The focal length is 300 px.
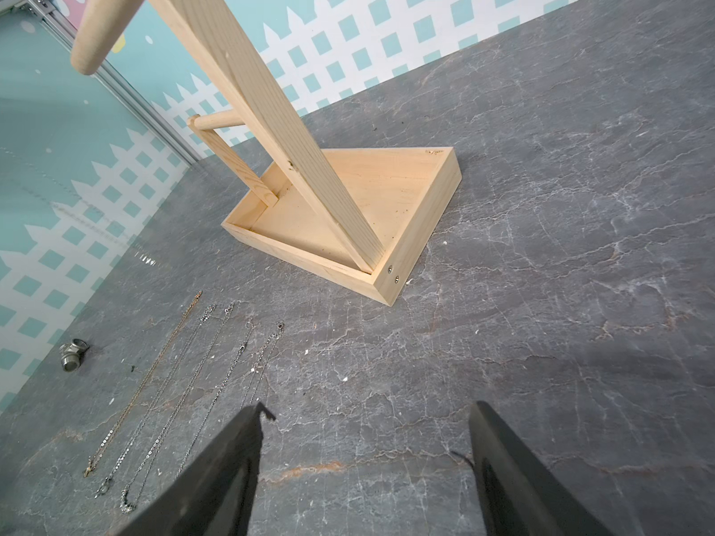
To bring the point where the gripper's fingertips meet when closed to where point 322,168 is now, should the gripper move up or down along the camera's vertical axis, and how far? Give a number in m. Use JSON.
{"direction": "up", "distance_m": 0.107}

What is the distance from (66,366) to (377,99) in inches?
25.54

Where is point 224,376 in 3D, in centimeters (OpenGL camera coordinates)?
(-13.9, -10.6, -32.1)

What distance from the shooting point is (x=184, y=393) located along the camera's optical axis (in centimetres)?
33.7

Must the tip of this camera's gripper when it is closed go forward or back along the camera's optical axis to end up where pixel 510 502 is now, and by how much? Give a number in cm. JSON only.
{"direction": "back", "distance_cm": 2.3}

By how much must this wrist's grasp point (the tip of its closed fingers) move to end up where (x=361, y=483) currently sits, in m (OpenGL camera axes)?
(0.000, -0.085, -0.107)

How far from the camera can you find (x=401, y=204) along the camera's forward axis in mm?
327

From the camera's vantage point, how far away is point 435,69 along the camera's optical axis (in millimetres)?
462

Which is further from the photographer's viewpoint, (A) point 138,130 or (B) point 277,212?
(A) point 138,130

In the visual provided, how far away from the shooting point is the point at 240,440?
8.3 centimetres

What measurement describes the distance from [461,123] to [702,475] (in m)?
0.338

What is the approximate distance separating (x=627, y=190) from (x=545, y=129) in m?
0.104

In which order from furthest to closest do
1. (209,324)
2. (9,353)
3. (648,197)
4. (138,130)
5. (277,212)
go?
(138,130), (9,353), (277,212), (209,324), (648,197)

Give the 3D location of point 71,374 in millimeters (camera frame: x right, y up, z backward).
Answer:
(-455, -158, -493)

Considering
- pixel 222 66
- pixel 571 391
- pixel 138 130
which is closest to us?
pixel 222 66

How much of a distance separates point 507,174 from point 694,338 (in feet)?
0.575

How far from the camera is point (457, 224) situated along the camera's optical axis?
279mm

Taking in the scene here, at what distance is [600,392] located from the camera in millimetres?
167

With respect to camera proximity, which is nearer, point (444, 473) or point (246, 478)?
point (246, 478)

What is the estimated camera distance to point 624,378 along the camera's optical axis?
0.165 m

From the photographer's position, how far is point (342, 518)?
0.647 ft

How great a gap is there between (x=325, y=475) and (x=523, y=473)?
18.7cm

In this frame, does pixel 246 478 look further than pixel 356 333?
No

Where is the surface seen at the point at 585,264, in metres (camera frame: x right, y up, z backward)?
(0.160, 0.003, -0.206)

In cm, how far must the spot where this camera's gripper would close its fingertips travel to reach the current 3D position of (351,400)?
15.0

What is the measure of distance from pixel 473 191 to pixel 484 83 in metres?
0.184

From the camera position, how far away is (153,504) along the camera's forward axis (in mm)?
63
